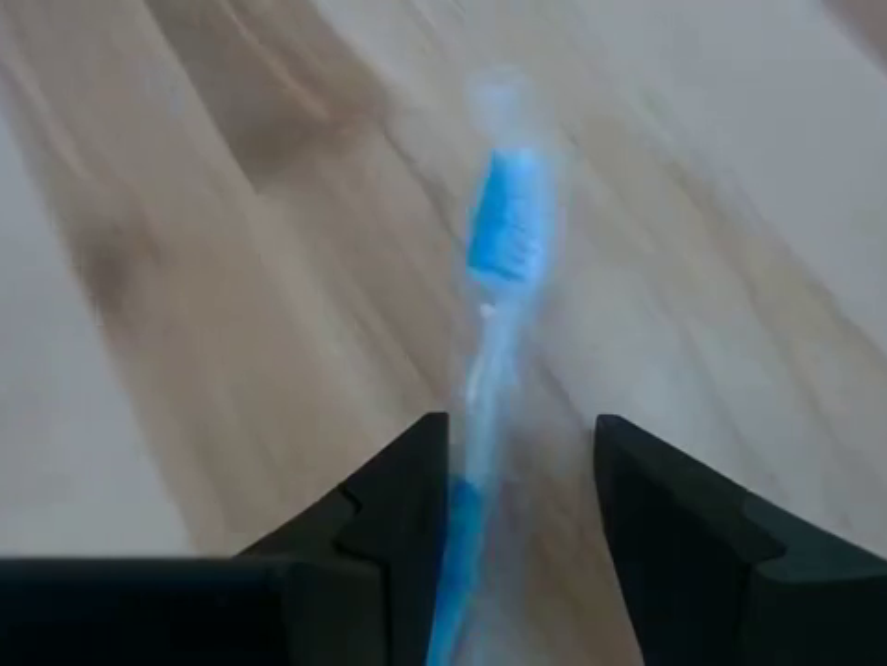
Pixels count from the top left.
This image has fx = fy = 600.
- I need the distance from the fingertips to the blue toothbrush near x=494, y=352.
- 1.9 centimeters.
